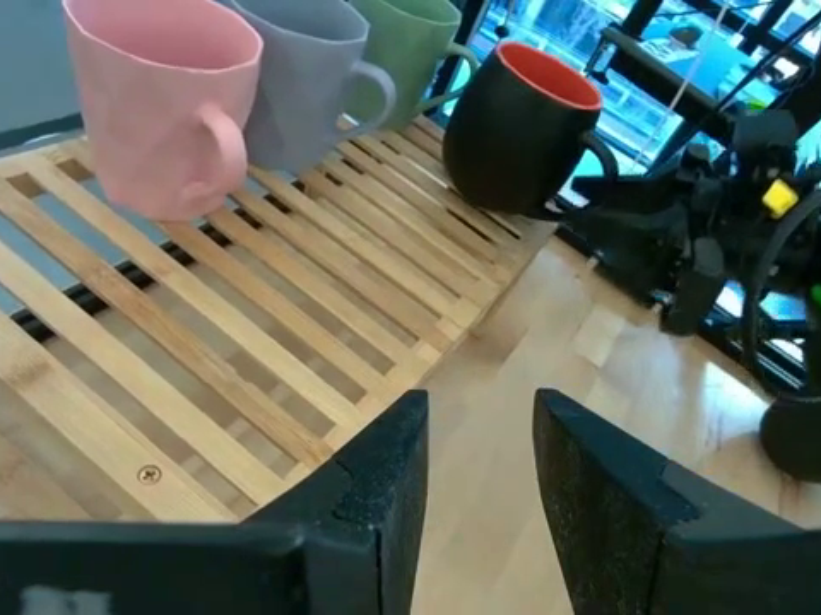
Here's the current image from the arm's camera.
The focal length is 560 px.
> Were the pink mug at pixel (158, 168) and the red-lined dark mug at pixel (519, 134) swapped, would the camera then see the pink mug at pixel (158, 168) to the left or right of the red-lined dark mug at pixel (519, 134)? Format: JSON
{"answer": "right"}
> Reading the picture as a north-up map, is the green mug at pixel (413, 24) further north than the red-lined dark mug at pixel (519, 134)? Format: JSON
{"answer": "yes"}
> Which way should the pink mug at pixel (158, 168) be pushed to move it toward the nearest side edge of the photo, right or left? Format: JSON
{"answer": "left"}
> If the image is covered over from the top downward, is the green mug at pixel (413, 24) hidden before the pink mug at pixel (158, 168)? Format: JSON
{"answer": "yes"}
